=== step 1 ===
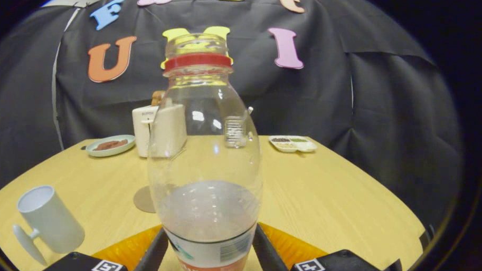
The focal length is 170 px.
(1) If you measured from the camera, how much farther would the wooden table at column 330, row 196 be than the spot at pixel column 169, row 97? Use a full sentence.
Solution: The wooden table at column 330, row 196 is farther by 20.5 cm.
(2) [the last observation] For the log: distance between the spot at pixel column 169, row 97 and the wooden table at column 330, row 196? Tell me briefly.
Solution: About 33.6 cm apart.
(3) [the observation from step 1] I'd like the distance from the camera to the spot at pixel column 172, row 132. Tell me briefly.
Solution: About 7.8 cm from the camera.
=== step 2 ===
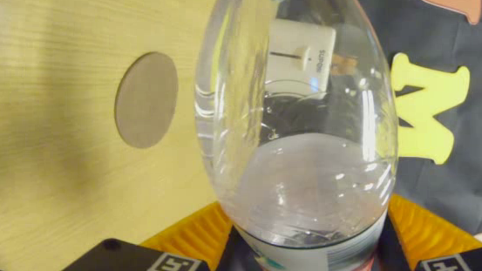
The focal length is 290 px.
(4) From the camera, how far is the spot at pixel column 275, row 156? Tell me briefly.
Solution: 8.3 cm from the camera.
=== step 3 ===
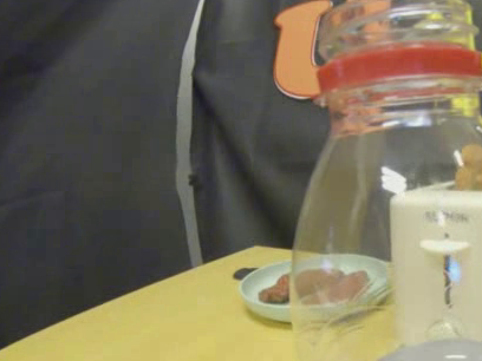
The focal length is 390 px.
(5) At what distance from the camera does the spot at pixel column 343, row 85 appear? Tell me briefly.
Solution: Maybe 8.5 cm.
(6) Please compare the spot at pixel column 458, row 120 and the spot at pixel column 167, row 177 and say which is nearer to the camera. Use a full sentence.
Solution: The spot at pixel column 458, row 120 is nearer the lens.
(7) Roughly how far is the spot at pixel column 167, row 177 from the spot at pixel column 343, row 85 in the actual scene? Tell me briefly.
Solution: Best guess: 104.1 cm.
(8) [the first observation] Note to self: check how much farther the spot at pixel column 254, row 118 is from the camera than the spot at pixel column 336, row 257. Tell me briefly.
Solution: Around 76.5 cm, I think.
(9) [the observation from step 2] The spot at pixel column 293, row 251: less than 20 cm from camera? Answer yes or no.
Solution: yes
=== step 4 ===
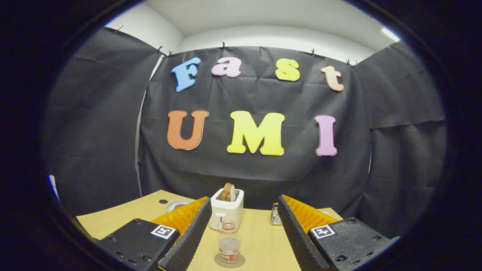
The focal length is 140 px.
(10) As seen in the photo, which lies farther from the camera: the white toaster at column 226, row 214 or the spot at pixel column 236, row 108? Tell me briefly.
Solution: The spot at pixel column 236, row 108 is deeper.
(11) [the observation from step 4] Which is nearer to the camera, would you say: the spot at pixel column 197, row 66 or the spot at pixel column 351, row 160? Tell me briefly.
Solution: It's the spot at pixel column 351, row 160.
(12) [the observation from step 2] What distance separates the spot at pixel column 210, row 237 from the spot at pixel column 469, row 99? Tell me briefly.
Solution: Looks like 94.2 cm.
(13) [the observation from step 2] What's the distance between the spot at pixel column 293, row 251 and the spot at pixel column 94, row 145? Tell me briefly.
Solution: My estimate is 21.6 cm.
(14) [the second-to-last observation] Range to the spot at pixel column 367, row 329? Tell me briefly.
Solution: It's about 7.0 cm away.
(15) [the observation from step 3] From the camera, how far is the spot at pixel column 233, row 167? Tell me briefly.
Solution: 104.0 cm or so.
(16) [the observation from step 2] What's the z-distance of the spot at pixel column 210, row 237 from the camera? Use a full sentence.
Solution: The spot at pixel column 210, row 237 sits about 11.4 cm away.
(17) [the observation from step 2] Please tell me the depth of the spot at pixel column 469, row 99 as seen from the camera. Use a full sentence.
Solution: The spot at pixel column 469, row 99 sits about 68.9 cm away.
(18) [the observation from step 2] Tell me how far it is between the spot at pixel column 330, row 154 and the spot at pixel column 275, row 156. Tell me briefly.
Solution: Around 1.6 cm, point to point.
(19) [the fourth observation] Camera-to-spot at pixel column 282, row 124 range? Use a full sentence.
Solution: The camera is 84.2 cm from the spot at pixel column 282, row 124.
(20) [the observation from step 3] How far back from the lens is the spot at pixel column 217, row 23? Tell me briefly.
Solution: It's roughly 116.5 cm from the lens.
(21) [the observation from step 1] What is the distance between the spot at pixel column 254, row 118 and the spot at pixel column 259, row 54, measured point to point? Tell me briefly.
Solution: My estimate is 37.6 cm.
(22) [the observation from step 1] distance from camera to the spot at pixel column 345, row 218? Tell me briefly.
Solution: Somewhere near 22.5 cm.
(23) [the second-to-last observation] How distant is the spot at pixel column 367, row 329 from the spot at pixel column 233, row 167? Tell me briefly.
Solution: It comes to 97.4 cm.
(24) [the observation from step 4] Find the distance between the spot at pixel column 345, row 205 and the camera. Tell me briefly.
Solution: I'd say 63.4 cm.
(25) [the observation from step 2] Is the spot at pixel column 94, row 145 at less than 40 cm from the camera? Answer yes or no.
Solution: yes
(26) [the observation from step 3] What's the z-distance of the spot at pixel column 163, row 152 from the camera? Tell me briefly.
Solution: 110.1 cm.
